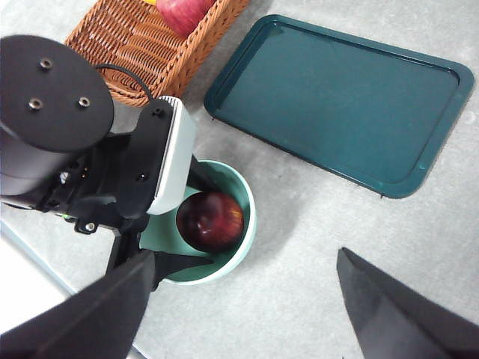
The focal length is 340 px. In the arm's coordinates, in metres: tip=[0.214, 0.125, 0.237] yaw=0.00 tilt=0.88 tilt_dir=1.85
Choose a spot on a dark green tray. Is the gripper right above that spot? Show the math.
Dark green tray: at (337, 98)
Where the gripper would land: (318, 312)
Error right in the picture ≈ 0.043 m
Error up in the picture ≈ 0.223 m
Picture right, in the arm's axes = (cos(yaw), sin(yaw)) = (cos(0.00), sin(0.00)) = (1.000, 0.000)
Picture up, in the arm's axes = (-sin(yaw), cos(yaw)) = (0.000, 1.000)
Move = error right × picture right + error up × picture up = 0.043 × (1.000, 0.000) + 0.223 × (0.000, 1.000) = (0.043, 0.223) m
New position = tip + move = (0.214, 0.125) + (0.043, 0.223) = (0.257, 0.348) m
Distance to move = √(0.043² + 0.223²) = 0.227 m
Lined up (within 0.02 m)? 0.227 ≥ 0.02, so no
